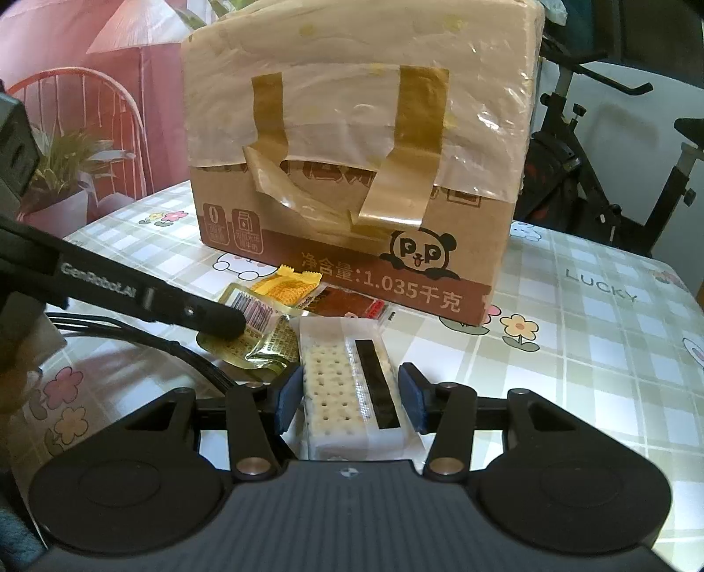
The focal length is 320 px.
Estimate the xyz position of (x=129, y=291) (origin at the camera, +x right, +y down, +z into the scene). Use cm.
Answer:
(-8.0, 0.1, 10.0)

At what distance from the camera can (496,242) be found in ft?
0.582

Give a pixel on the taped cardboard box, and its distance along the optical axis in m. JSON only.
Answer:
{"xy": [356, 158], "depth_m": 0.191}

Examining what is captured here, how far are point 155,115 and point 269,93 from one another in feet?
1.609

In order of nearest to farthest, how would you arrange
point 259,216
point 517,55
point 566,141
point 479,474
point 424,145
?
point 479,474
point 517,55
point 424,145
point 259,216
point 566,141

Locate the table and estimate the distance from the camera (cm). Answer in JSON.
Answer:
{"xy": [594, 352], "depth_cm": 18.5}

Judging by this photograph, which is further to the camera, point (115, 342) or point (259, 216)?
point (259, 216)

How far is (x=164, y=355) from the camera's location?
191mm

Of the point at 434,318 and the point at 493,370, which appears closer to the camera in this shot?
the point at 493,370

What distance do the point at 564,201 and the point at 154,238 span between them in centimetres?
127.0

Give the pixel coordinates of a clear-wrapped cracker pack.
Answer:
(347, 387)

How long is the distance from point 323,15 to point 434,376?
0.226 meters

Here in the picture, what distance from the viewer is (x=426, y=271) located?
21.0cm

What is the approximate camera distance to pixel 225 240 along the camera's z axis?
29.6 centimetres

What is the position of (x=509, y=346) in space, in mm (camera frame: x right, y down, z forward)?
(107, 37, 198)

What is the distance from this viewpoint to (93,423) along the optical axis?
0.455 ft

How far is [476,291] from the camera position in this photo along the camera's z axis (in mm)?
199

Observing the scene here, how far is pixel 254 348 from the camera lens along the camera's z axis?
160mm

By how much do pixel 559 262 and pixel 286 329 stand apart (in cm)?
29.5

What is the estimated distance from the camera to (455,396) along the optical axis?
8.5cm
